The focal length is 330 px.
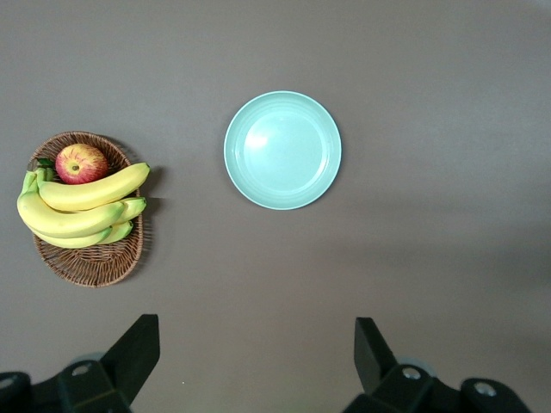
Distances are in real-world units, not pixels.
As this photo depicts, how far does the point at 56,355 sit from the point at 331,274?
1.888ft

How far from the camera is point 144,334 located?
13.4cm

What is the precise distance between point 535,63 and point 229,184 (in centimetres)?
55.0

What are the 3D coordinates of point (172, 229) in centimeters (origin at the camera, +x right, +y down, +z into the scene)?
(-19.5, 3.5, 61.4)

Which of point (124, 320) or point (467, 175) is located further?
point (124, 320)

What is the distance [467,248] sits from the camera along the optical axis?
0.60 meters

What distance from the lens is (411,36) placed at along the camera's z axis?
21.55 inches

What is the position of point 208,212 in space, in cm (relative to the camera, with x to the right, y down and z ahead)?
(-12.6, 0.3, 60.7)

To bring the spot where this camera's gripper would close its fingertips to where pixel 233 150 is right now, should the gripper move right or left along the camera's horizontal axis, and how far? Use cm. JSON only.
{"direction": "left", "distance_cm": 6.6}

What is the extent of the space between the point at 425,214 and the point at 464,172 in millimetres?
98

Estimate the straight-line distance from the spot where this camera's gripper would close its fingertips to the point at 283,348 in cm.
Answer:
52.3

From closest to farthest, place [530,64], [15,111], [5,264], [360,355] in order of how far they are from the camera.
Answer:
1. [360,355]
2. [530,64]
3. [15,111]
4. [5,264]

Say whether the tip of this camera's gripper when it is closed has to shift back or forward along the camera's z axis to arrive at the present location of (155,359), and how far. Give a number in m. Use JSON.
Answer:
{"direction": "back", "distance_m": 0.018}

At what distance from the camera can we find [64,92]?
58.2 cm

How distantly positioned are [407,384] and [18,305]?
0.79m

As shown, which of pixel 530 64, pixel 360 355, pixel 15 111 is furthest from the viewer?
pixel 15 111

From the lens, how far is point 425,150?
57.5 cm

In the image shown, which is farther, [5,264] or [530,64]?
[5,264]

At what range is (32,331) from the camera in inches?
26.02

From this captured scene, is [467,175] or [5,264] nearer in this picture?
[467,175]

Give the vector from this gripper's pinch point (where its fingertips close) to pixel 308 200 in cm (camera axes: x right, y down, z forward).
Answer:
(6.2, -7.8, 40.9)

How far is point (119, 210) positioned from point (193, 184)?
13.1cm

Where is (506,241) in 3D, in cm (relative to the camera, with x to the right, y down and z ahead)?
(41.1, 5.6, 59.5)

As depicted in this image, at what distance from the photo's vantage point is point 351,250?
607mm

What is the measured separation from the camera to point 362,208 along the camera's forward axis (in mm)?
595

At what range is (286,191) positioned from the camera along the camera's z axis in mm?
586

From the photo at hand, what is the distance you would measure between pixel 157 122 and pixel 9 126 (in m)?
0.27
